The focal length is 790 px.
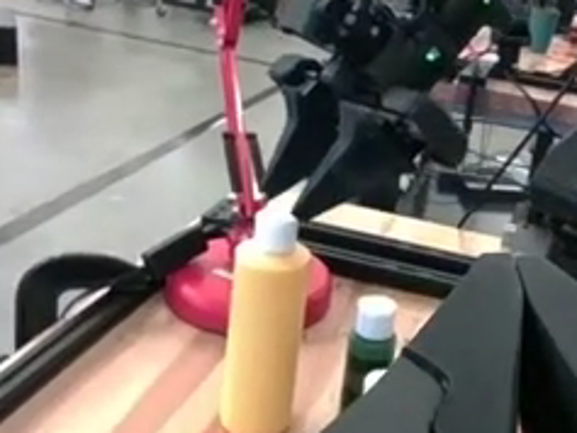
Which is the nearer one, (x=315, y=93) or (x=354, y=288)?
(x=315, y=93)

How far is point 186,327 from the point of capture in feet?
2.358

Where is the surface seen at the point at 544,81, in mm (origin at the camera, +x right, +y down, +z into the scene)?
(683, -362, 2020)

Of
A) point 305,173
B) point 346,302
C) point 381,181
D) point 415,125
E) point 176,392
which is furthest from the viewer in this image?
point 346,302

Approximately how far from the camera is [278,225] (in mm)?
530

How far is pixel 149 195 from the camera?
11.704ft

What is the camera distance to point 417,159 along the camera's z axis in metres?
0.506

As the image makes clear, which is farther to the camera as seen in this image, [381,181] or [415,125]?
[381,181]

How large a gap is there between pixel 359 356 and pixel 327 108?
0.179m

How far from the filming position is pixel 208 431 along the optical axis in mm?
592

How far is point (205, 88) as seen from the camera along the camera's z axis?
5.140 metres

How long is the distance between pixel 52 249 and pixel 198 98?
2.026 m

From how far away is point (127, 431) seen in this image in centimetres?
58.9

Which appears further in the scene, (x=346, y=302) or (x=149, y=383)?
(x=346, y=302)

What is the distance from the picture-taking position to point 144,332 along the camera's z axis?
2.332 feet

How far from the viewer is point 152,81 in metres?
5.108

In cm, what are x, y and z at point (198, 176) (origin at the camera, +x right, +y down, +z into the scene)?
(-39.7, -19.1, 381.0)

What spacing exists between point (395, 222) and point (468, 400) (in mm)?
899

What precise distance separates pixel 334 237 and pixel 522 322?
2.648 feet

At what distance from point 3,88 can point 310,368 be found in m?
4.432

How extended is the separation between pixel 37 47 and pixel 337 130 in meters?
5.326

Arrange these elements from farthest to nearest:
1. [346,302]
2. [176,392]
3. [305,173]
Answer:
[346,302]
[176,392]
[305,173]

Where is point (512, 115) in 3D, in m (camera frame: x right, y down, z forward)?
(0.575, -0.259, 1.957)
